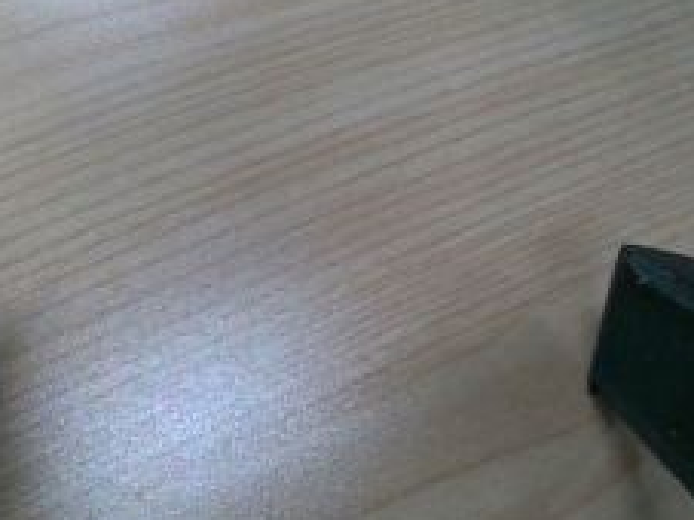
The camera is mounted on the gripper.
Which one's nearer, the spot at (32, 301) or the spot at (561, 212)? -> spot at (32, 301)
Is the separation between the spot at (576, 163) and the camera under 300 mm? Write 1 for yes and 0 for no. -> 1
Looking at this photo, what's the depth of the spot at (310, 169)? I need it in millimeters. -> 114
